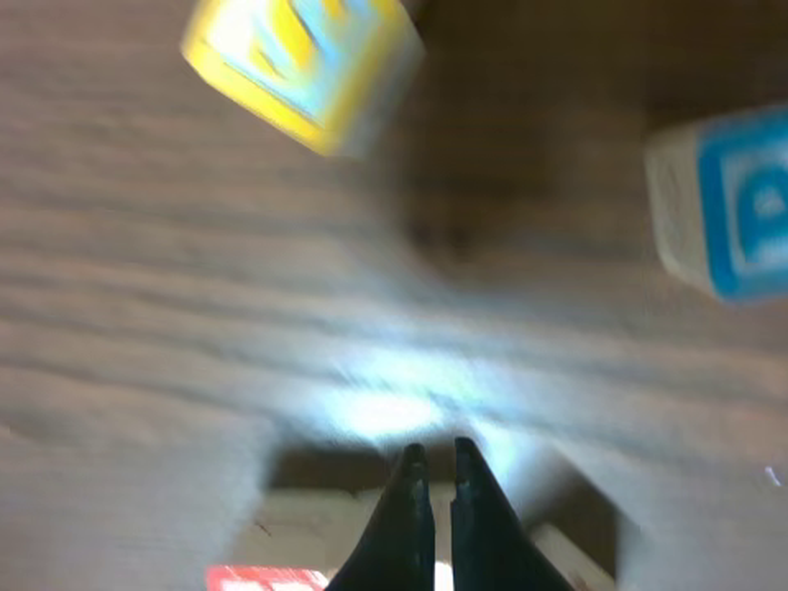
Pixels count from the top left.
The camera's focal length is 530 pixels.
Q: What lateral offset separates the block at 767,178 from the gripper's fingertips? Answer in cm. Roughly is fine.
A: 6 cm to the right
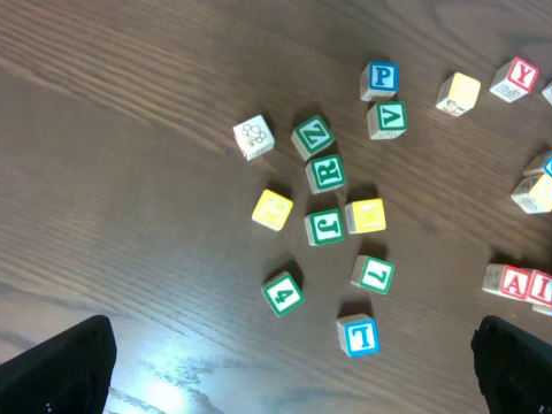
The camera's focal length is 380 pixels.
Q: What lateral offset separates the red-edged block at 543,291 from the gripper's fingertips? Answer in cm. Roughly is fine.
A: 25 cm to the right
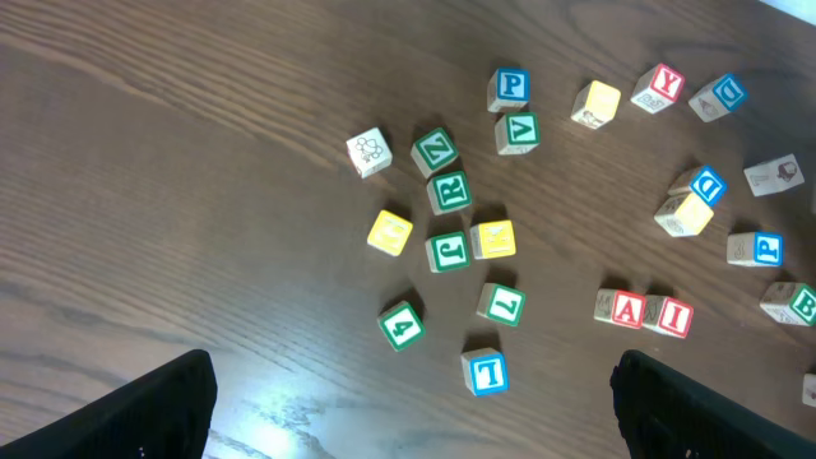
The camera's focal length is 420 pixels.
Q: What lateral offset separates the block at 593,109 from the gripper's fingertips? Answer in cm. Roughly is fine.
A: 17 cm to the right
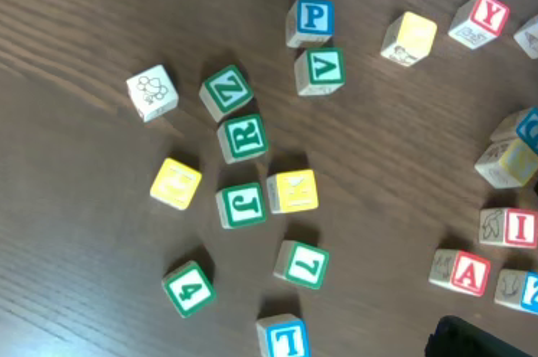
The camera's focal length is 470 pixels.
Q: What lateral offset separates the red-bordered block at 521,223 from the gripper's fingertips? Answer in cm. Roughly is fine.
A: 26 cm to the right
